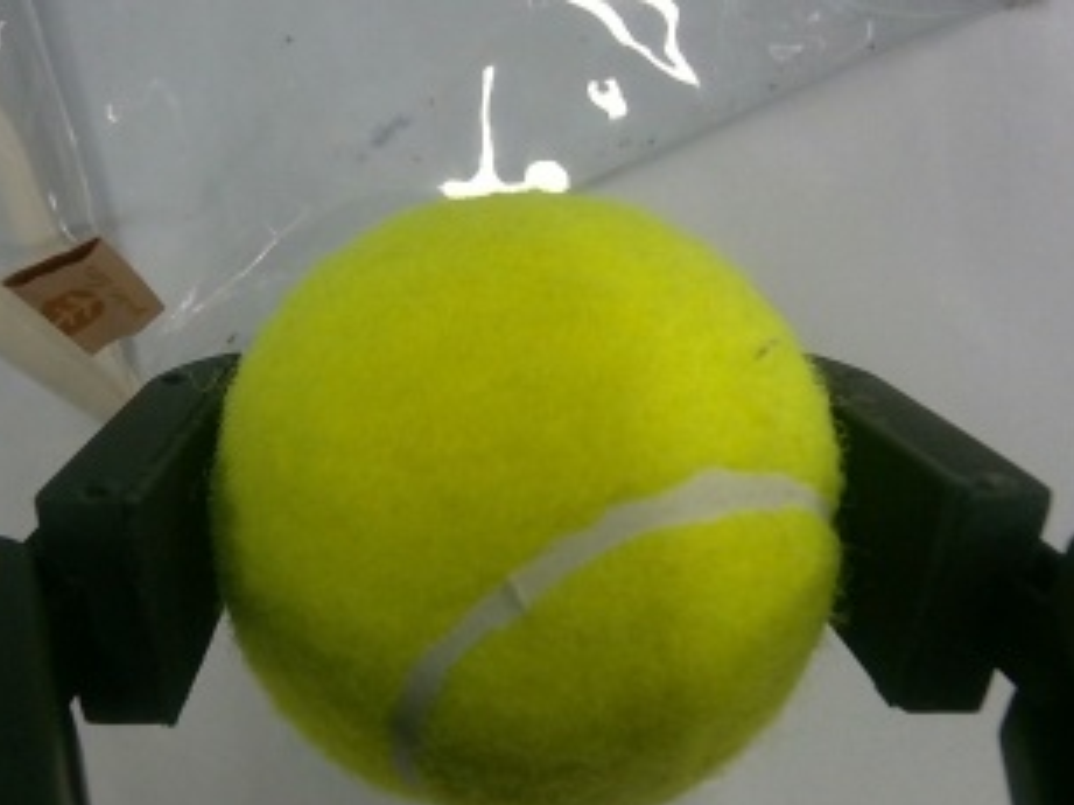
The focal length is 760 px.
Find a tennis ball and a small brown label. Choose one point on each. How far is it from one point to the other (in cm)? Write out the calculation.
Tennis ball: at (526, 481), depth ≈ 6.5 cm
Small brown label: at (82, 288), depth ≈ 13.7 cm
Offset across the image ≈ 7.9 cm
Depth offset = 13.7 - 6.5 = 7.2 cm
Distance = sqrt(offset across the image^2 + depth offset^2) = sqrt(7.9^2 + 7.2^2) = 10.7 cm
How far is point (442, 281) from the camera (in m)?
0.07
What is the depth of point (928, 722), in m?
0.16
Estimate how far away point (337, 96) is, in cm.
19.2
